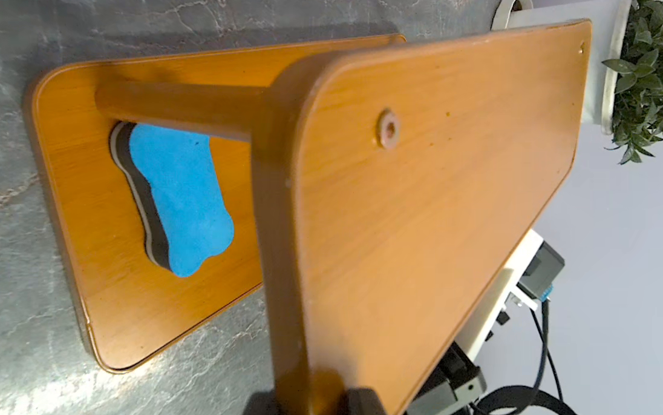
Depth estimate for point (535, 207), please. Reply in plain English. 8in, roughly.
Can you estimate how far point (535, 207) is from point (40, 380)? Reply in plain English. 10in
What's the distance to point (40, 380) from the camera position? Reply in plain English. Somewhere near 7in.
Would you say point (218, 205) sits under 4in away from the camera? No
